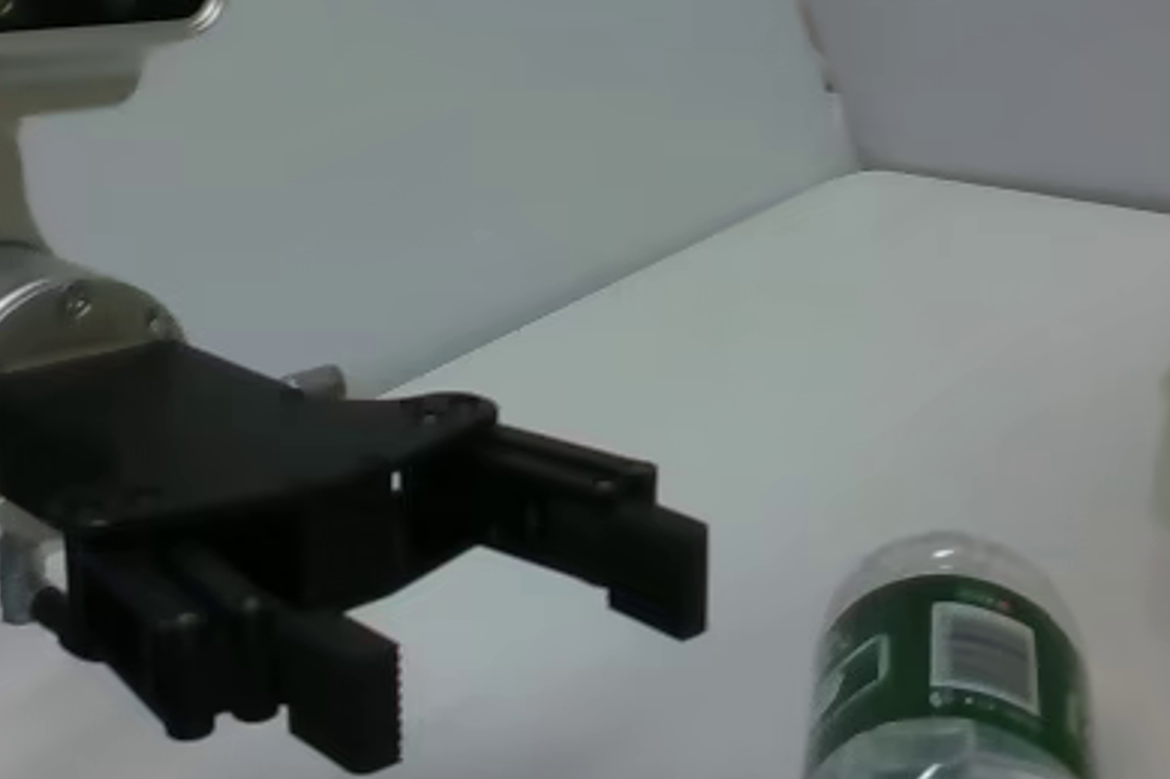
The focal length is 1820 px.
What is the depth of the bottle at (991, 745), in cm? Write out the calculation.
True span ≈ 5.4 cm
Endpoints: (810, 745), (1090, 745)
Apparent span = 1090 - 810 = 280 px
Distance = focal length * true span / apparent span = 1820 * 5.4 / 280 = 35.1 cm
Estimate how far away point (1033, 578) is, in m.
0.410
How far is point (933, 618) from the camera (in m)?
0.384
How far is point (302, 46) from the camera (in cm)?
84.2
